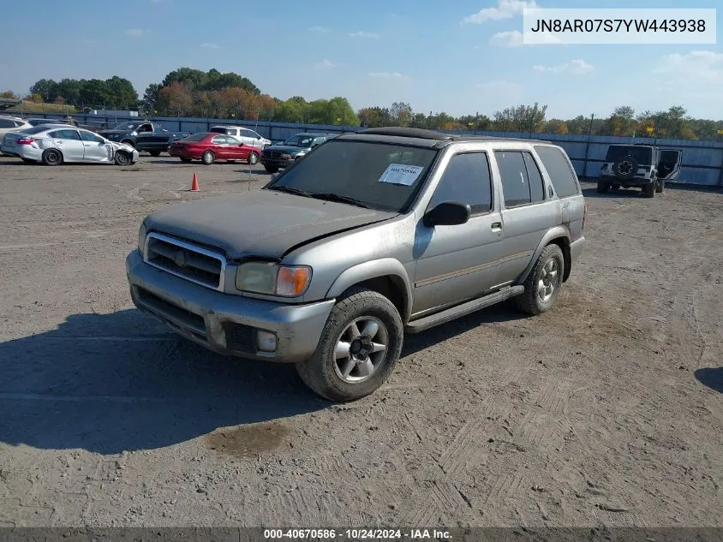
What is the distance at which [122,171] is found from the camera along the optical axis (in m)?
19.6

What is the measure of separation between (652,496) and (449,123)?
162 ft

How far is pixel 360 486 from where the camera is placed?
129 inches

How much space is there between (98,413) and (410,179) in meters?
2.87

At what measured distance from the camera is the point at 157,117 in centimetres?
4498

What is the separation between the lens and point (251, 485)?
3225 mm

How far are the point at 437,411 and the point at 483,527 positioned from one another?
1242mm

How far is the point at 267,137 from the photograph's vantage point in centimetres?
4032

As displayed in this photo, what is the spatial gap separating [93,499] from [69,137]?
2028 cm

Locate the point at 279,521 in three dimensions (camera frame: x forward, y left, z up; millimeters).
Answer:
(2957, 414, -1266)

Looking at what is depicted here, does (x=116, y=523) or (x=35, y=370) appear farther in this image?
(x=35, y=370)

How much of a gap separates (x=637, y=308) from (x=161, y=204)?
9854 mm

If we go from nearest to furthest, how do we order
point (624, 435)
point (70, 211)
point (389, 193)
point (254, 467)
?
point (254, 467) < point (624, 435) < point (389, 193) < point (70, 211)

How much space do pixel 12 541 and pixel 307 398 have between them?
6.60ft

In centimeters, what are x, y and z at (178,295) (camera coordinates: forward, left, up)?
(395, 124, -17)

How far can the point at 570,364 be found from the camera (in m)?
5.22

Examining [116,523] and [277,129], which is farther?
[277,129]

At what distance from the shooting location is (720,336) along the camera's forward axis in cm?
614

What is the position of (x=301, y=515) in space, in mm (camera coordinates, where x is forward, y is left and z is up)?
(3016, 312, -1260)

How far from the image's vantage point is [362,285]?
436 centimetres

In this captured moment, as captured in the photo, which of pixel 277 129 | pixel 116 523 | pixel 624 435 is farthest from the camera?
pixel 277 129

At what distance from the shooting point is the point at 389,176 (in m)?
4.87
